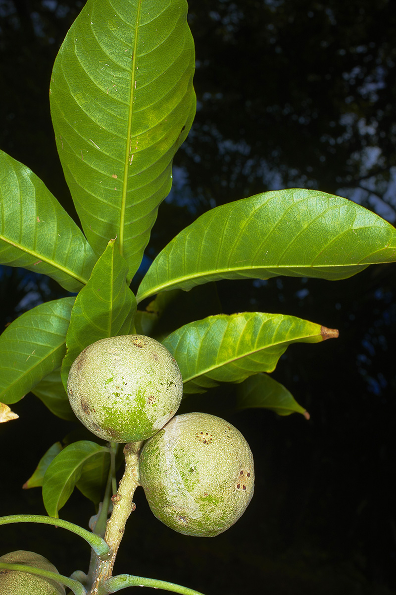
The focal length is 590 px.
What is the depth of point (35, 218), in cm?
30.5
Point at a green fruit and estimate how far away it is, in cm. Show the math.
Location: (197, 475)
Endpoints: (189, 413), (208, 536)
Size in pixels = √((208 − 189)² + (536 − 413)²) = 124 px
True size ≈ 6.0 cm
Distance = focal length × true size ÷ size in pixels = 590 × 6.0 ÷ 124 = 28.5 cm
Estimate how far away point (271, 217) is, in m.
0.302
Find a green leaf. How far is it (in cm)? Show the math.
Location: (236, 346)
Endpoints: (175, 359), (337, 330)
Size in pixels = √((337 − 175)² + (359 − 330)²) = 165 px
True size ≈ 9.2 cm
Distance = focal length × true size ÷ size in pixels = 590 × 9.2 ÷ 165 = 32.9 cm
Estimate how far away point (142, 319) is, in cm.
40.1
